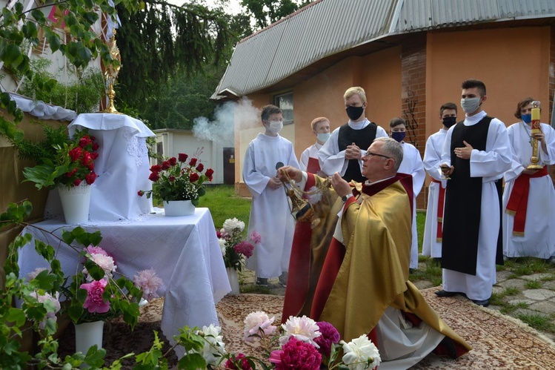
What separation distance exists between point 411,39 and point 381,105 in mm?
1815

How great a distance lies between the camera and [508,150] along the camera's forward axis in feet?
16.6

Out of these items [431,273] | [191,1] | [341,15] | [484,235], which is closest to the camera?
[484,235]

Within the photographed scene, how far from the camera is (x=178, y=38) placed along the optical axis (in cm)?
841

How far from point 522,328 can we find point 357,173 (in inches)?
87.2

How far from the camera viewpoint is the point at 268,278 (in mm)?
6020

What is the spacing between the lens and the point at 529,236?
7.20m

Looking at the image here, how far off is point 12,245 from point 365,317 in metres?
2.14

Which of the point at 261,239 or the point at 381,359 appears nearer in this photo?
the point at 381,359

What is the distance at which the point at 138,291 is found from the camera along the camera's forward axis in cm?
208

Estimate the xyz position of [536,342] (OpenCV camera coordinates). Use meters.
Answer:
(2.15, 1.31, 3.95)

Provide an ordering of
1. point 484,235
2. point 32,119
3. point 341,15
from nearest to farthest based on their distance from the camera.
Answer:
1. point 32,119
2. point 484,235
3. point 341,15

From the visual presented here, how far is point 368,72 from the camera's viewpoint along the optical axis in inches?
493

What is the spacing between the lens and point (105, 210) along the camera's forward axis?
3473mm

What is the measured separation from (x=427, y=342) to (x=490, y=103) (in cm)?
823

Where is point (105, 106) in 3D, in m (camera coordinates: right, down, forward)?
(-1.72, -0.79, 4.75)

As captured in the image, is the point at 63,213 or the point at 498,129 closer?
the point at 63,213

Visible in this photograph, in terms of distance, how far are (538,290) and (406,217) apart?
317cm

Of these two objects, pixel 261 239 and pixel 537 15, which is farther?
pixel 537 15

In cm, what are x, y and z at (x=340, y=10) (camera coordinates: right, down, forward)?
(172, -475, 1296)

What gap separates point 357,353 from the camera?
6.15ft

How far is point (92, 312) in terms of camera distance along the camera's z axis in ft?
9.42

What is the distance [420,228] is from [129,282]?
25.6ft
